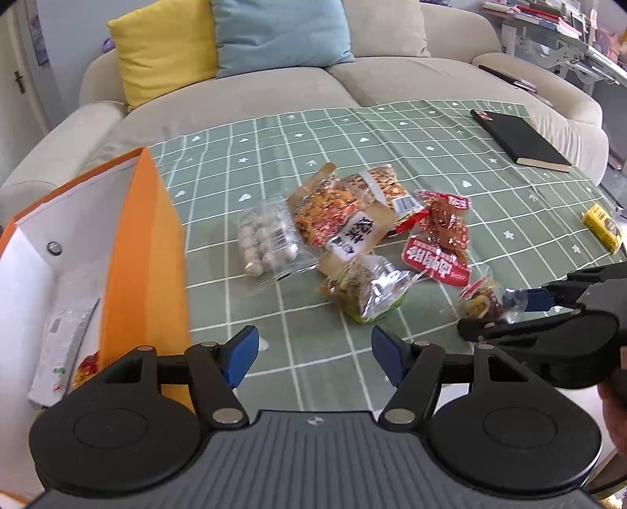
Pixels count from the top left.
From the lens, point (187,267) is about 28.5 centimetres away.
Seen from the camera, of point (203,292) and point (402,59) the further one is point (402,59).
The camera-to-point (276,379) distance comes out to 20.7 centimetres.
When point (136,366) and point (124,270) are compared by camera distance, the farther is point (124,270).
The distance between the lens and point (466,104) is 54.8 centimetres.
